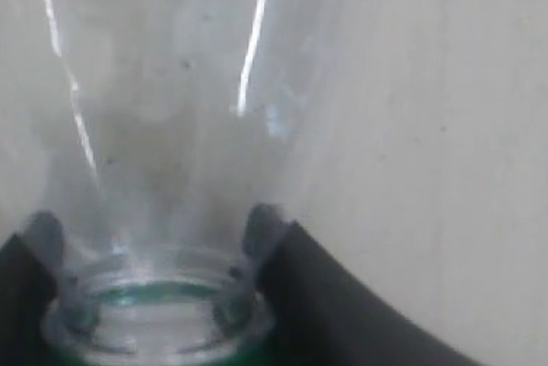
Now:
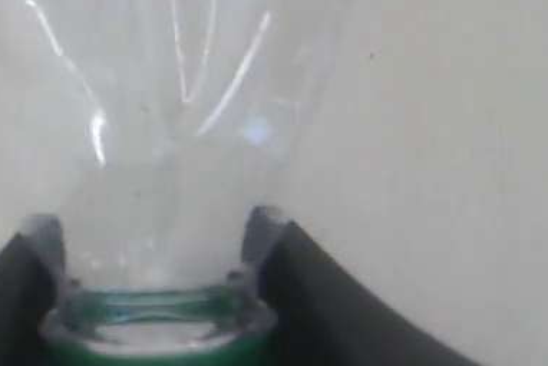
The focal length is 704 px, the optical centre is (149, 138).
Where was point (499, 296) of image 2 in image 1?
out of view
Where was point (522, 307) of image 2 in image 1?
out of view
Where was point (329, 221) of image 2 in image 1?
[449, 207]
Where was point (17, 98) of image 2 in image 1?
out of view
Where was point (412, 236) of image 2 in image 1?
out of view
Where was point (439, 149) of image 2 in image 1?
out of view
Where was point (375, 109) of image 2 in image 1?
[545, 54]
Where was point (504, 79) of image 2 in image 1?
out of view
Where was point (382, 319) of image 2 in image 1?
on the gripper
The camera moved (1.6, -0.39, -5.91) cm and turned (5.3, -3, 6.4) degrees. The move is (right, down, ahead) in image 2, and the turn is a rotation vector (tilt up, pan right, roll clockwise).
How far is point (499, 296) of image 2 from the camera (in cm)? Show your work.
Same point in image 1: out of view, so can't triangulate
Estimated depth ≈ 17.9 cm
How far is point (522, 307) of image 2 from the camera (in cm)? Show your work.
Same point in image 1: out of view, so can't triangulate
Estimated depth ≈ 17.9 cm
